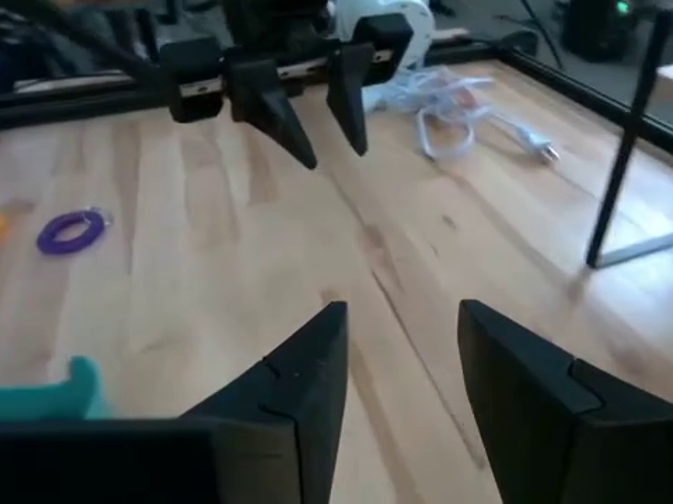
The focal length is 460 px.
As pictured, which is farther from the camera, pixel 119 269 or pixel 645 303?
pixel 119 269

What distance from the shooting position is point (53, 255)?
0.388 m

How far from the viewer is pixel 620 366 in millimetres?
272

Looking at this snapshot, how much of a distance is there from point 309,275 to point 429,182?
0.549ft

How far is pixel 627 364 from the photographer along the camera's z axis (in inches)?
10.67

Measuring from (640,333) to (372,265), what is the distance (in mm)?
191

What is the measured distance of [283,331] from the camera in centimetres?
31.2

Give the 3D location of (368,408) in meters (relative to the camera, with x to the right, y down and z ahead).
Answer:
(0.018, 0.090, 0.264)

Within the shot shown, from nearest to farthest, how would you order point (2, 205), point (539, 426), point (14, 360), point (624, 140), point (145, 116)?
point (539, 426) → point (624, 140) → point (14, 360) → point (2, 205) → point (145, 116)

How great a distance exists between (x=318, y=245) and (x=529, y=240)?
0.568 ft

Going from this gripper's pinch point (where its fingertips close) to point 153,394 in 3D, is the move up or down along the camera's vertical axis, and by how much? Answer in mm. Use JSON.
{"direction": "down", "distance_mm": 67}

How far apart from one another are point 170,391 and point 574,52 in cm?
374.0

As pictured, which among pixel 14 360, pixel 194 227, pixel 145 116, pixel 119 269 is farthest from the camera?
pixel 145 116

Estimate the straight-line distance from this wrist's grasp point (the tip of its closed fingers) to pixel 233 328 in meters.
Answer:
0.228

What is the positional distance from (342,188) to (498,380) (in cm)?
37.2

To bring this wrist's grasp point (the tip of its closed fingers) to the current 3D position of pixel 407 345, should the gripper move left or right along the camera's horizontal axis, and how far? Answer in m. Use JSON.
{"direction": "right", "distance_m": 0.028}

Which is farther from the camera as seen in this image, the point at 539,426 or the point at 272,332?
the point at 272,332

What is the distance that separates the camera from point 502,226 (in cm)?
38.4

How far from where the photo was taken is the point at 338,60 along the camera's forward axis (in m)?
0.333

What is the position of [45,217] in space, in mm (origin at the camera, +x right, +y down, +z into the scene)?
(-262, -31, 431)

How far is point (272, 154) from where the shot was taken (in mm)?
504

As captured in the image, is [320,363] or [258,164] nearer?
[320,363]

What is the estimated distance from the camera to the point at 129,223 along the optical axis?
1.371ft

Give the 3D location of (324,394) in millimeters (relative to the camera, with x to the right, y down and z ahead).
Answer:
(-2, 23, 73)

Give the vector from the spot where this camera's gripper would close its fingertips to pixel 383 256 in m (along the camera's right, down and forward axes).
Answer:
(0.019, -0.013, 0.255)

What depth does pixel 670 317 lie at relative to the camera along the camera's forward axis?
297 millimetres

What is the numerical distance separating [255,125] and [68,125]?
14.68 inches
